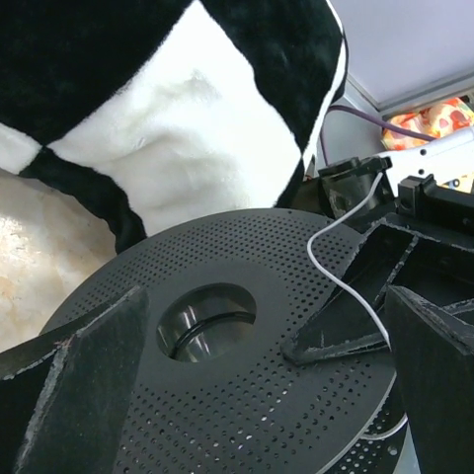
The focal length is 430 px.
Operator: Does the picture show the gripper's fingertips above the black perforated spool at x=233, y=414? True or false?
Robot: True.
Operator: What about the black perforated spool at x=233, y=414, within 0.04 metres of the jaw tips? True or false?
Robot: False.
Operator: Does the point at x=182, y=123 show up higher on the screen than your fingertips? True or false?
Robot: True.
